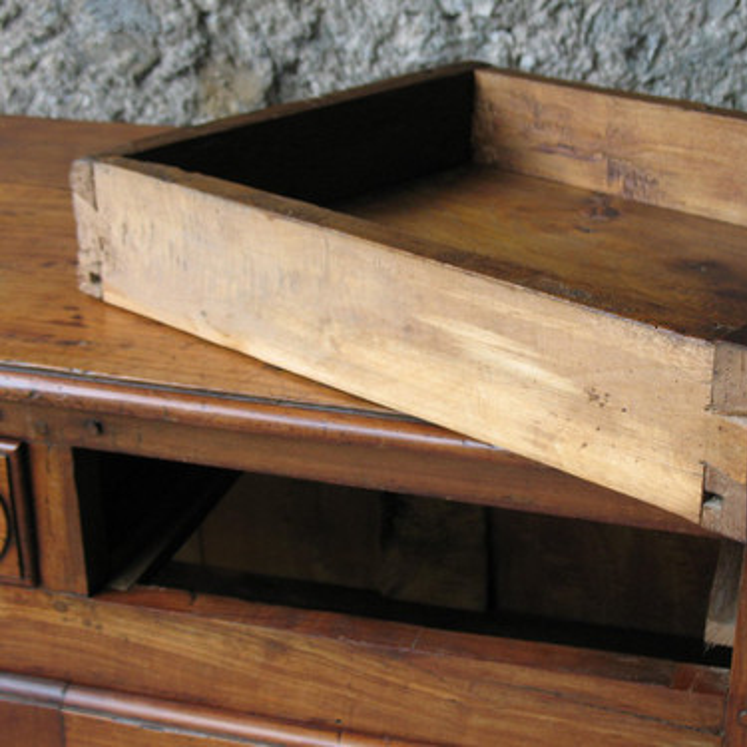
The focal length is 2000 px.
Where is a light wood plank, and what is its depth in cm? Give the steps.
Pixel: (421, 337)
Edges: (80, 218), (744, 451)
Apparent size = sqrt((744 - 80)^2 + (451 - 218)^2) = 704 px
Actual size ≈ 38.0 cm
Depth = focal length * actual size / apparent size = 2000 * 38.0 / 704 = 108.0 cm
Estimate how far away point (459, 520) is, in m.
1.578
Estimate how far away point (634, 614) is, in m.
1.602
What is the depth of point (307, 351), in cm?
113.5
